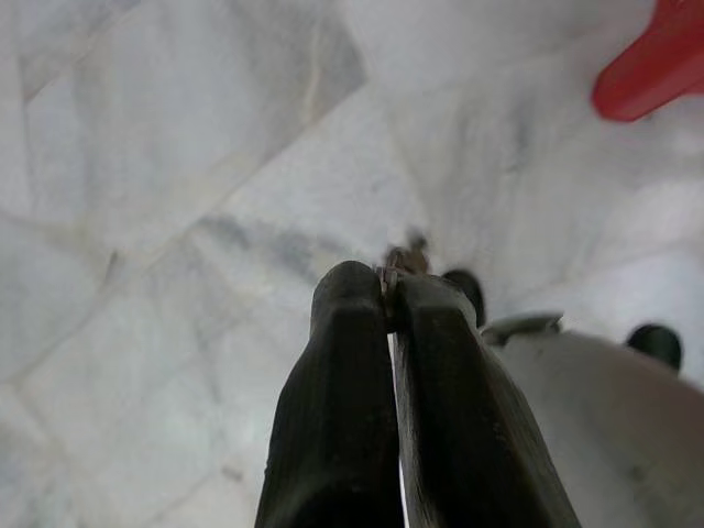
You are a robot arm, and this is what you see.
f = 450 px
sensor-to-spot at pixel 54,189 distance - 70.3 cm
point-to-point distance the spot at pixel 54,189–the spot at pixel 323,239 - 44.6 cm
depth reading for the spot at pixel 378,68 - 62.6 cm
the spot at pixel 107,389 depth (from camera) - 69.7 cm
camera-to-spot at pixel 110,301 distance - 69.1 cm
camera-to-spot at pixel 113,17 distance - 68.3 cm
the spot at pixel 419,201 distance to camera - 62.5 cm
